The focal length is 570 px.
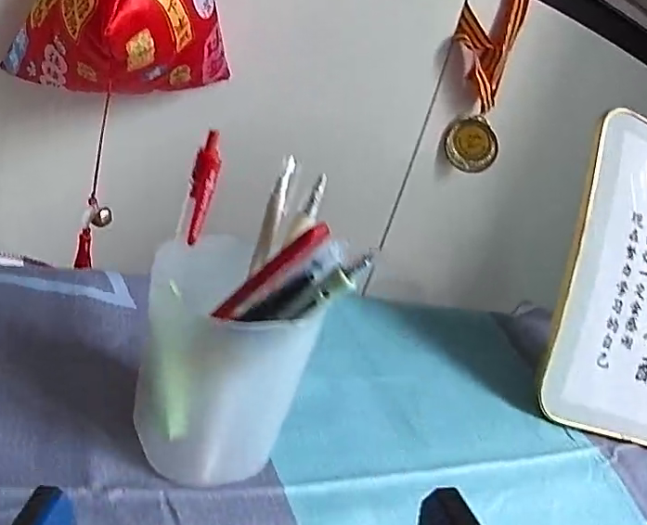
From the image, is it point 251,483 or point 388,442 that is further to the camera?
point 388,442

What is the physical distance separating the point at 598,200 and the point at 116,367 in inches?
13.48

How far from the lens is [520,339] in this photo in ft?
1.58

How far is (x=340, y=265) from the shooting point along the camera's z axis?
22.1 centimetres

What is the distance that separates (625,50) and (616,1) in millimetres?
70

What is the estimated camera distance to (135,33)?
35.4 cm

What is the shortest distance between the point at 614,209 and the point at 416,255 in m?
0.35

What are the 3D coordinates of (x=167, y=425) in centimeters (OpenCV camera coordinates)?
(-6.7, 7.0, 23.1)

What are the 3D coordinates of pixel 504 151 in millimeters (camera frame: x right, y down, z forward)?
(224, -141, 674)

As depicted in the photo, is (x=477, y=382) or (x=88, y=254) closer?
(x=477, y=382)

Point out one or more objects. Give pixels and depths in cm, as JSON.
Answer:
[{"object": "translucent white pen cup", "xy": [218, 364], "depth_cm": 21.3}, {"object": "medal", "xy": [472, 141], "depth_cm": 63.8}, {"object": "red fabric ornament", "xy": [121, 7], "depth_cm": 33.3}, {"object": "blue-and-grey tablecloth", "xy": [399, 412], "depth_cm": 34.0}]

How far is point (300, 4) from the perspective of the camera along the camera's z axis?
0.52 m

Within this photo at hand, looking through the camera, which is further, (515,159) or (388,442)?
(515,159)

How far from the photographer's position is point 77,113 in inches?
20.07

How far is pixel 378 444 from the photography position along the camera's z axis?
307 mm

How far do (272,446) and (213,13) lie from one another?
35.6 cm

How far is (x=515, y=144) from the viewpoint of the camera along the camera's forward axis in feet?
2.21

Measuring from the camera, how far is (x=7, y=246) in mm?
553
